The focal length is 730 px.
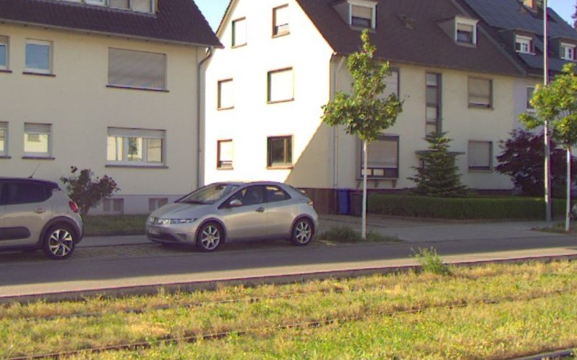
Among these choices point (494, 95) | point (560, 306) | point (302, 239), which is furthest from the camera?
point (494, 95)

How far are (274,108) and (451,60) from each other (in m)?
8.37

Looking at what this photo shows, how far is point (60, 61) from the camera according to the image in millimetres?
23052

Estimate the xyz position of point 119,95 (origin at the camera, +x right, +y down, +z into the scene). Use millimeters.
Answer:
(-5828, -2821, 24519)

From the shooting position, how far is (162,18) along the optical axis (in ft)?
83.9

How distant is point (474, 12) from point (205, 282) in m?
34.6

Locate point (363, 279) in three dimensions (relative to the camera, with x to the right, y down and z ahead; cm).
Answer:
(96, 129, 1015)

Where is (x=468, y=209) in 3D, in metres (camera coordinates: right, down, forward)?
(6.04, 0.97, 26.79)

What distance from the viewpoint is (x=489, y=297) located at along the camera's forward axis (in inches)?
363

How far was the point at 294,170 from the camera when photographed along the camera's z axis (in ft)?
105

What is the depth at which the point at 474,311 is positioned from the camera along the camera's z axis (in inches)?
320

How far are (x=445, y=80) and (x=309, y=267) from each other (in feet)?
86.1

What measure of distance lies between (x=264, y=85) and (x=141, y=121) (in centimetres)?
973

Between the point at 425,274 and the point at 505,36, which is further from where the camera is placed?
the point at 505,36

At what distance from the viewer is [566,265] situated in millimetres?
12335

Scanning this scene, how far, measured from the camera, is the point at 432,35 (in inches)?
1417

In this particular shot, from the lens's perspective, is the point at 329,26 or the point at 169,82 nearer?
the point at 169,82

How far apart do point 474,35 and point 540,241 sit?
911 inches

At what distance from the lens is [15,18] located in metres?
22.0

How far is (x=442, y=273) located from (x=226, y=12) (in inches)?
1065

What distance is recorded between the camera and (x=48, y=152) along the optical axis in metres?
22.8

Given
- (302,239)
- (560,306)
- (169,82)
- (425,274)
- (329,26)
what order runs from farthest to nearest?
(329,26)
(169,82)
(302,239)
(425,274)
(560,306)

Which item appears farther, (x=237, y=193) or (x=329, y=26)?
(x=329, y=26)
